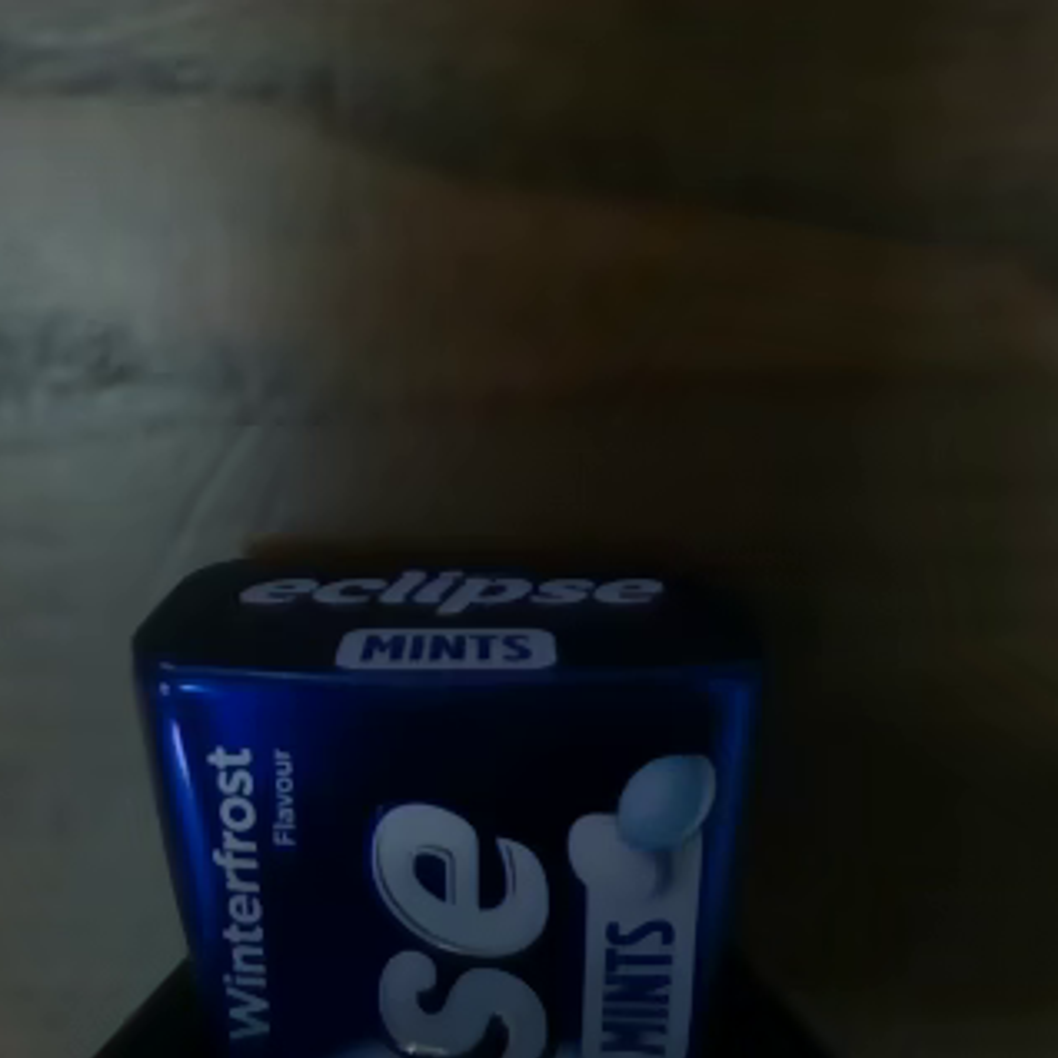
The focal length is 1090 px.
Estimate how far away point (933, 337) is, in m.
0.085
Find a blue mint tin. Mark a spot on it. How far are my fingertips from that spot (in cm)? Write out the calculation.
Where the fingertips would meet: at (493, 944), depth: about 9.9 cm
Blue mint tin: at (467, 883), depth: about 6.9 cm
Forward = object depth - fingertip depth = 6.9 - 9.9 = -3.0 cm
Right of the fingertips: about -0.2 cm
Down from the fingertips: about -1.3 cm
Straight-line distance = sqrt(forward^2 + right^2 + down^2) = sqrt((-3.0)^2 + (-0.2)^2 + (-1.3)^2) = 3.3 cm
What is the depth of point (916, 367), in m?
0.085
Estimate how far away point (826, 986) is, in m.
0.104
